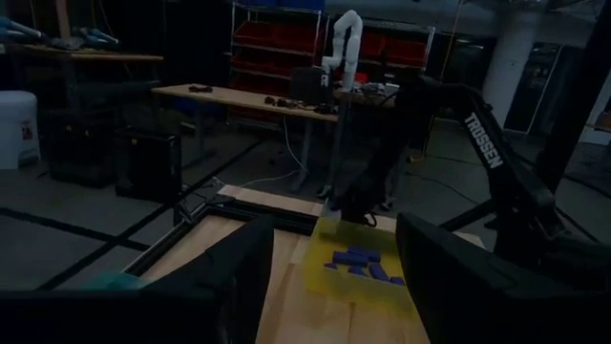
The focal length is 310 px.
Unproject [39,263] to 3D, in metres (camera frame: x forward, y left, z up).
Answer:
(1.742, 1.526, -0.501)

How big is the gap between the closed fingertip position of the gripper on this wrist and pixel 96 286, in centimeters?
49.9

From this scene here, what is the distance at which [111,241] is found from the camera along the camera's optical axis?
200.2 cm

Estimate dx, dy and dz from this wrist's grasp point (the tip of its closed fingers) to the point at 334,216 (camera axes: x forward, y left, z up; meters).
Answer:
(0.723, -0.062, -0.092)

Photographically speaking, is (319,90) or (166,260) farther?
(319,90)

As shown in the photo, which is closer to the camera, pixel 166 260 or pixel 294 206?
pixel 166 260

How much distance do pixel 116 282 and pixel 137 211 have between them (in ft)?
7.061

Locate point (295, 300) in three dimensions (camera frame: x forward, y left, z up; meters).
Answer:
(0.562, 0.022, -0.228)

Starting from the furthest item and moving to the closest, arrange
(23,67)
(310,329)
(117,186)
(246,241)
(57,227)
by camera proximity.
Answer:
(23,67), (117,186), (57,227), (310,329), (246,241)

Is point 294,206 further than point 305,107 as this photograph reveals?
No

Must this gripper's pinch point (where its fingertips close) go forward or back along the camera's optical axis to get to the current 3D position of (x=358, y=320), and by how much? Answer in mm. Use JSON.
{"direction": "forward", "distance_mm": 427}

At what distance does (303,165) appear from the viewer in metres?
3.064

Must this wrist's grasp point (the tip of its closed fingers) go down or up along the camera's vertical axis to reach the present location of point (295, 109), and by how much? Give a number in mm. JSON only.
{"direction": "up", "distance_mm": 624}

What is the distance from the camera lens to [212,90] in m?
3.256

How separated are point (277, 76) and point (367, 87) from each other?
5.826 ft

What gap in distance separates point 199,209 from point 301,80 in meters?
2.547

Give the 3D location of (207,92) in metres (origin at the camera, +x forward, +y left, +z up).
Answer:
(3.115, 1.010, 0.837)

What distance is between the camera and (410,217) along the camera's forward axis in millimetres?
99

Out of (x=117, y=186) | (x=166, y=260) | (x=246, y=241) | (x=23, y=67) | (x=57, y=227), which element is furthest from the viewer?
(x=23, y=67)

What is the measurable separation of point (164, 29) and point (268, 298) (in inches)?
182.03

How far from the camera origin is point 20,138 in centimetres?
269.5

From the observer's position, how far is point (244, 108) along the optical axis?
2847mm

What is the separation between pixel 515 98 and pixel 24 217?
20.661ft

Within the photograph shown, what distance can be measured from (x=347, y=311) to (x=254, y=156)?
324.3cm

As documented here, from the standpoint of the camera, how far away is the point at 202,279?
2.43 inches

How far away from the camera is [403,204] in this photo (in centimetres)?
300.9

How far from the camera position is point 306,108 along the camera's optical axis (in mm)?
2878
